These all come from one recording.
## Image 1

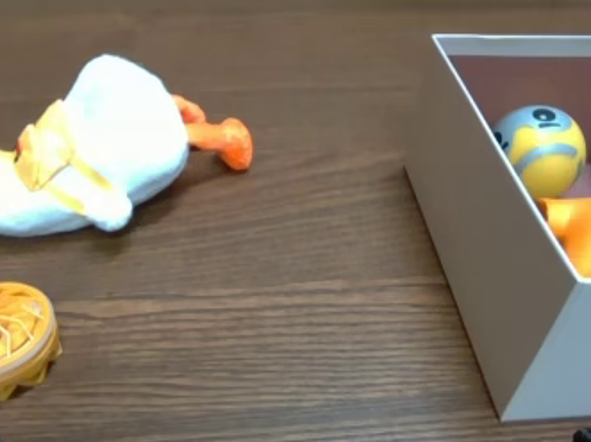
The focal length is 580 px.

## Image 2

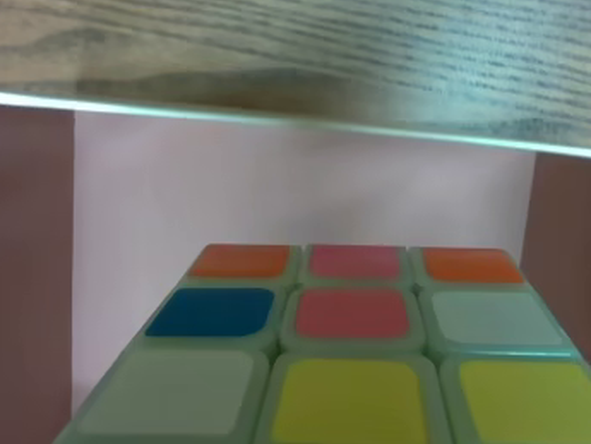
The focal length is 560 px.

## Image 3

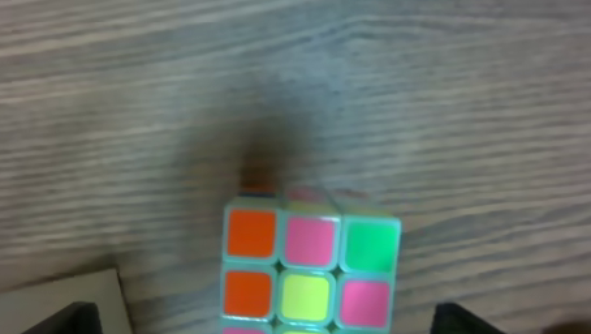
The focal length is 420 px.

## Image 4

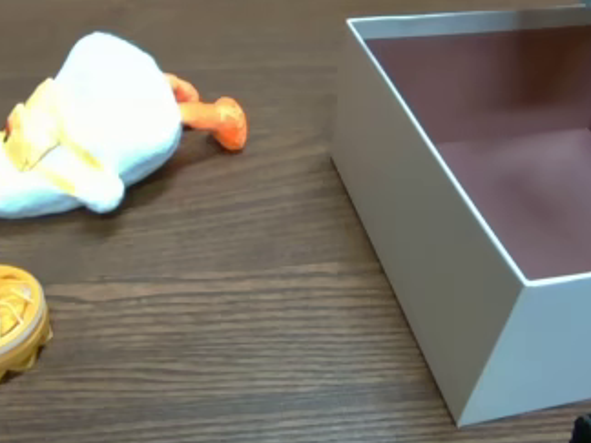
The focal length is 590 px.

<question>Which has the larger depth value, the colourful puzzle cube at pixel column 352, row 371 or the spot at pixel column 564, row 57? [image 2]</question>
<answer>spot at pixel column 564, row 57</answer>
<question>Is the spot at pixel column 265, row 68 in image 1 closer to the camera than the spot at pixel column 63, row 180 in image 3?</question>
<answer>No</answer>
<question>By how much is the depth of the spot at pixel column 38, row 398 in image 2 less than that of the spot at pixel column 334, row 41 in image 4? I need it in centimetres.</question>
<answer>27.4</answer>
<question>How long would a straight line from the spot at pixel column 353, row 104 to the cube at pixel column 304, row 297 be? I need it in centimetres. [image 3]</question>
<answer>9.0</answer>
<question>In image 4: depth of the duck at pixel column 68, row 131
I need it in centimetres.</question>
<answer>29.8</answer>
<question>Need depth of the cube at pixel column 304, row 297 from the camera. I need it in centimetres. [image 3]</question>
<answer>13.5</answer>
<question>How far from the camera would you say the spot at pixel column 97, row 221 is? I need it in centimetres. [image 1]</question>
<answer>30.6</answer>
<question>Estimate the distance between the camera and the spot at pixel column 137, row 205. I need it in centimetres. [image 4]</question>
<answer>33.9</answer>
